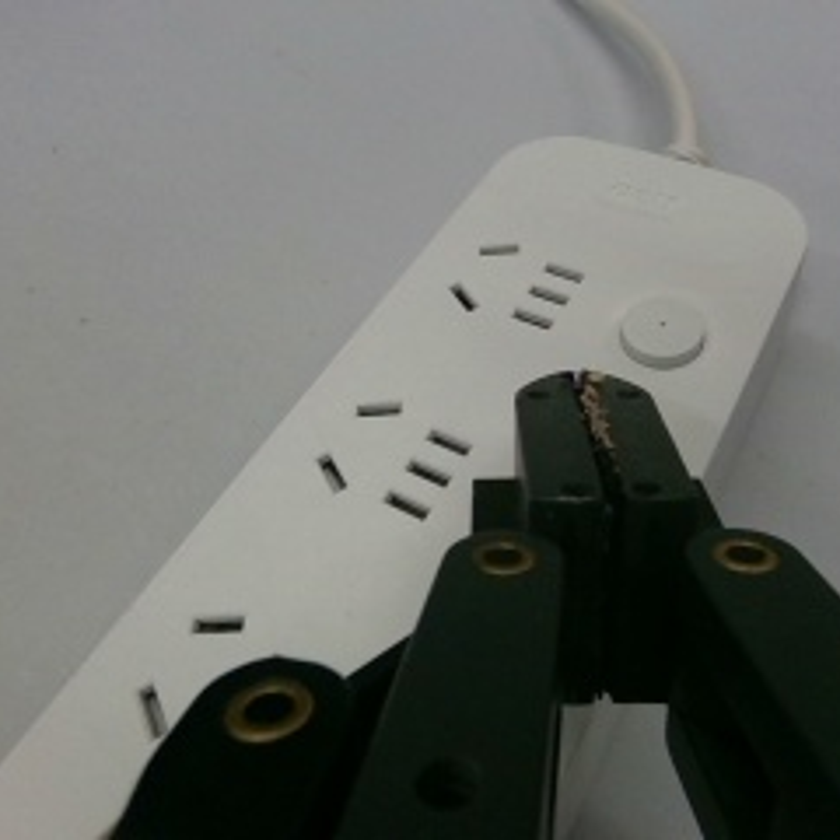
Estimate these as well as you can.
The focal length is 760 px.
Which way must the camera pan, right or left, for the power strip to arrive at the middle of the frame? right
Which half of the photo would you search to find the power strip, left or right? right
